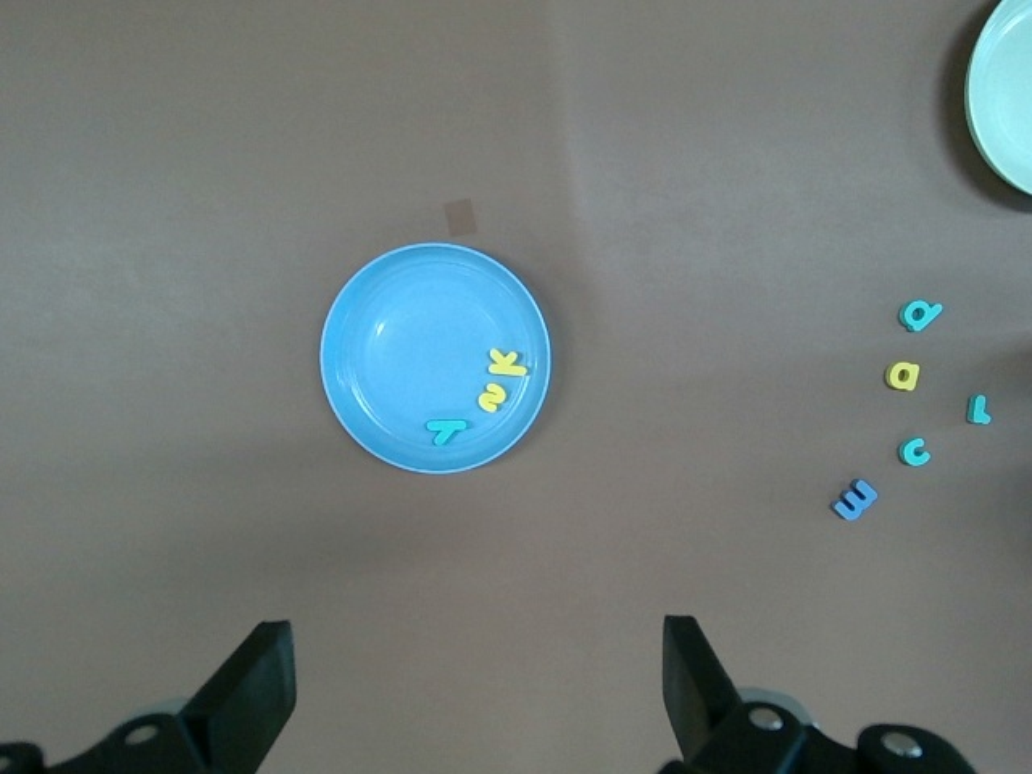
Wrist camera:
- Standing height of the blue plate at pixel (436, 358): 2cm.
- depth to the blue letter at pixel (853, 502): 57cm.
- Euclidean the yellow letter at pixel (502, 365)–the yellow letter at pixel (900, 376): 36cm.
